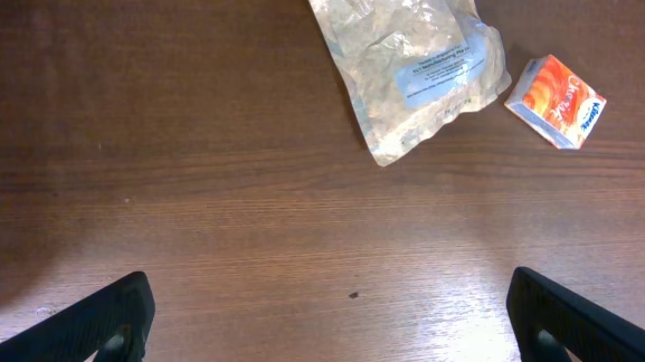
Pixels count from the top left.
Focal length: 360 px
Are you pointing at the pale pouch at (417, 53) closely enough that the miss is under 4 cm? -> no
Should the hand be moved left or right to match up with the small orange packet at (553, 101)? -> Right, that's it.
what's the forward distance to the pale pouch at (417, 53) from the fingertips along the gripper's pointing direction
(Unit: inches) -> Approximately 8.8 in.
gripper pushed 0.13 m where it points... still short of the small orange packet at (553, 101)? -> yes
